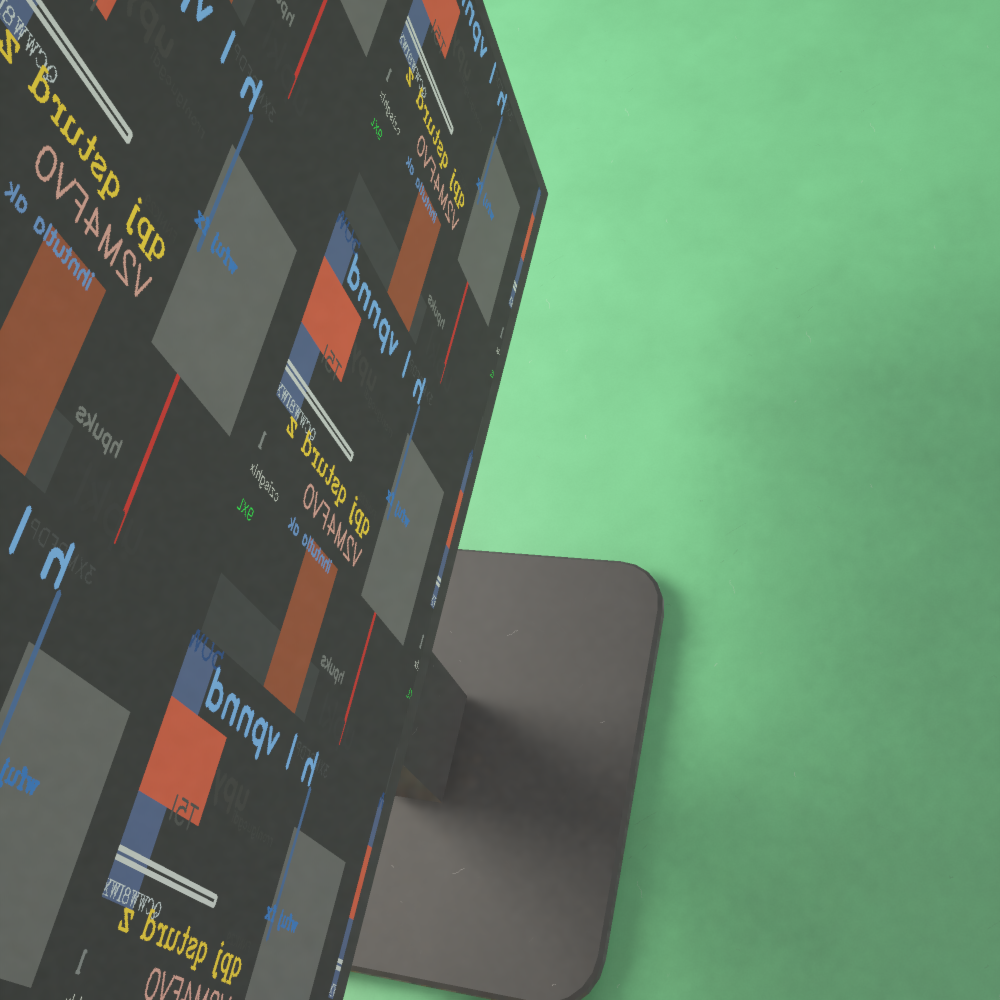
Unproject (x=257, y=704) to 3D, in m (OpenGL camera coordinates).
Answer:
(-0.081, -0.068, -0.426)

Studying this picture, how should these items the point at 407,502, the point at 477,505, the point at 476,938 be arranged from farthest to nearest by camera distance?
the point at 477,505, the point at 476,938, the point at 407,502

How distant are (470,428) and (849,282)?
0.258 metres

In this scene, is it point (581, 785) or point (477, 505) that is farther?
point (477, 505)

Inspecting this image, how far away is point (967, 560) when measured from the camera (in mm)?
619

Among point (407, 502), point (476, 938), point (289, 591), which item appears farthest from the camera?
point (476, 938)

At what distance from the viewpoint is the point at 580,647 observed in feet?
2.098

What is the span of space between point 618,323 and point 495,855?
31.6cm

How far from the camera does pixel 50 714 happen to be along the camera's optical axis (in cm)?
32.7

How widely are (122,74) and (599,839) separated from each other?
395 mm

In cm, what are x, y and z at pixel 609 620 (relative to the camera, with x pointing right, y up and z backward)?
(5.5, -6.1, -64.3)

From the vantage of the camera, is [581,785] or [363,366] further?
[581,785]

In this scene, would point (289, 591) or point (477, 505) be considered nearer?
point (289, 591)

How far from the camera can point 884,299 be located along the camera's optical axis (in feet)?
2.315

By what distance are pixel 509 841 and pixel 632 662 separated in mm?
105

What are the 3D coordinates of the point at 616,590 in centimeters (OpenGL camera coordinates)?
(5.9, -4.6, -65.0)

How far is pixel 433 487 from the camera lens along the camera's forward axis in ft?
1.835

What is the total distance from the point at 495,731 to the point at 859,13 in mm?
521

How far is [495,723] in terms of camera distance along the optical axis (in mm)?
631

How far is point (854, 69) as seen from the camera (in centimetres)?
79.6

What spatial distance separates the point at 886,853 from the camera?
0.562 m

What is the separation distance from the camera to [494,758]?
0.622 metres

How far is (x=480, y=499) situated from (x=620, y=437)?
85 mm
